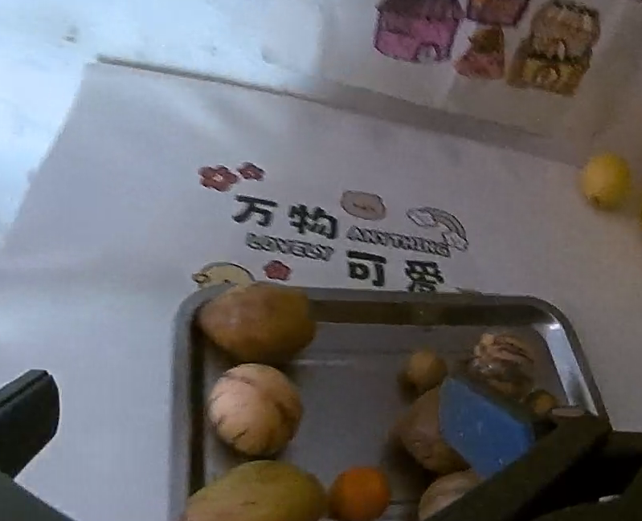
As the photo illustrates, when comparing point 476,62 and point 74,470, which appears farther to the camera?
point 476,62

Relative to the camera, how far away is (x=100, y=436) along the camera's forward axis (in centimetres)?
32.4

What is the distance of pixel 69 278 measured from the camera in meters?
0.390

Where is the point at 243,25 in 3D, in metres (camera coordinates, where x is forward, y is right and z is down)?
(0.537, -0.072, -0.226)

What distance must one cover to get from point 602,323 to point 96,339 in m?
0.411

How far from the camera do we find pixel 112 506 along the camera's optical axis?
299 mm

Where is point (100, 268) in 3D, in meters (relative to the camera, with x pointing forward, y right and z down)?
(0.402, -0.156, 0.007)

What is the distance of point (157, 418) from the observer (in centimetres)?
34.1

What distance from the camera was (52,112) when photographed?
61.6cm

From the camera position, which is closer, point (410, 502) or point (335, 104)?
point (410, 502)

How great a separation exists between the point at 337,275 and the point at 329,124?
0.189 m

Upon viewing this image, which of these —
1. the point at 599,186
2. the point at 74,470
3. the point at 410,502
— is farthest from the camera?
the point at 599,186

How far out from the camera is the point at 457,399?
5.00 inches

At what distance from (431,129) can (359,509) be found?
1.351 ft

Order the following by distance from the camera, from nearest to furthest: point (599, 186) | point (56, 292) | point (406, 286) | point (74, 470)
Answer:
point (74, 470) < point (56, 292) < point (406, 286) < point (599, 186)

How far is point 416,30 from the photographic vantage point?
52.4 cm

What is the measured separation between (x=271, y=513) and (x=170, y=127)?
1.210ft

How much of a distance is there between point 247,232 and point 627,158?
46.1 centimetres

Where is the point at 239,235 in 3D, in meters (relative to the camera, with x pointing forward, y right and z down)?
(0.457, -0.063, -0.019)

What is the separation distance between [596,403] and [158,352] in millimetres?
317

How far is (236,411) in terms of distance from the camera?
0.314m

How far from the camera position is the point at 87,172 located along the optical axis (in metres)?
0.462

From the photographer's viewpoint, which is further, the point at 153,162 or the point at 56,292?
the point at 153,162
